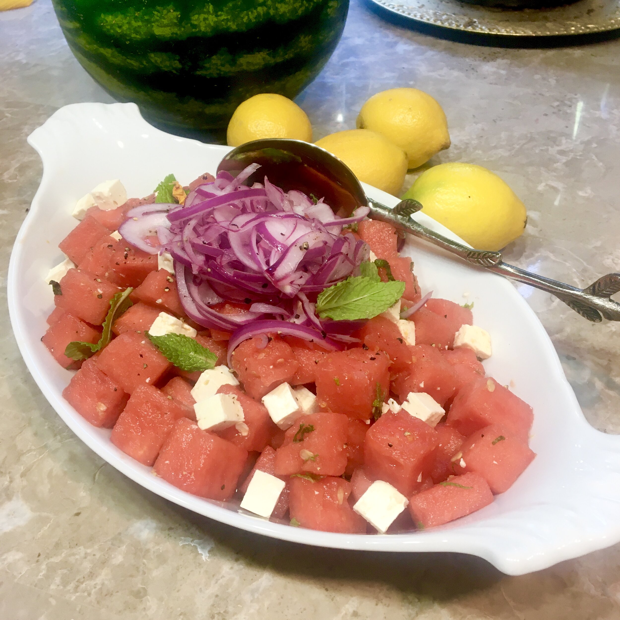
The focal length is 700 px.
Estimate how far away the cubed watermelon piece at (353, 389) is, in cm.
34.3
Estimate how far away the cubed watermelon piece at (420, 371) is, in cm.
35.7
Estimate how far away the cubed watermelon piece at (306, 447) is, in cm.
32.8
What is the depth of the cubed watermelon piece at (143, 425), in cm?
33.8
